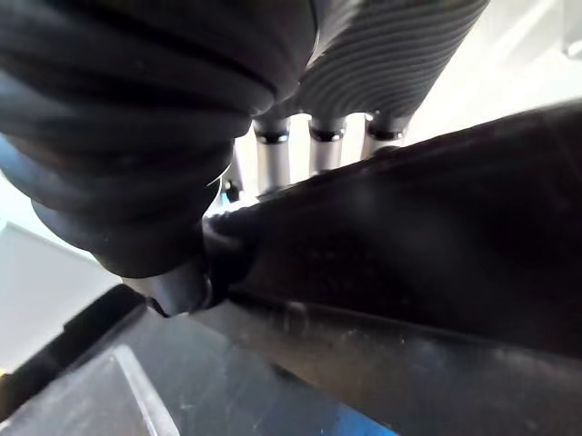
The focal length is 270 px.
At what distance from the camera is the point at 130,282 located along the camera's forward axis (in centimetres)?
8.3

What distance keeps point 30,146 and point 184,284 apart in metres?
0.057

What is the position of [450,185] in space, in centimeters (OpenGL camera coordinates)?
(2.7, 0.7, -4.4)

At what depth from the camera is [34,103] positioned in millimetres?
39

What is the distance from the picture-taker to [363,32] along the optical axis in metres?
0.074

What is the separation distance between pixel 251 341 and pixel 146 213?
0.160 feet

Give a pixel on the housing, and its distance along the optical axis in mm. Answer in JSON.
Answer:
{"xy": [436, 236], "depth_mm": 46}

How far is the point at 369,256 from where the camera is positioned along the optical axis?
5.4 centimetres

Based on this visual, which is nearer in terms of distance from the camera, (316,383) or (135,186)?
(135,186)

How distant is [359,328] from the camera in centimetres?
6.1

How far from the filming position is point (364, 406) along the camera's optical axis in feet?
0.244

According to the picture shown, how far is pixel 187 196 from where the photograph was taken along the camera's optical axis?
0.065 m

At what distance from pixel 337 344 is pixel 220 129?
61 mm

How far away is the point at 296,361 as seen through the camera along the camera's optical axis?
0.080 metres

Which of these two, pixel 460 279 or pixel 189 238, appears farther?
pixel 189 238

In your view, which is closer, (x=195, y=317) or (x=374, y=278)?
(x=374, y=278)

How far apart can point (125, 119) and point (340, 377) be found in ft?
0.255

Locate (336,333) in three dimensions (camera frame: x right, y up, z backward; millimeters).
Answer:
(13, -26, -68)
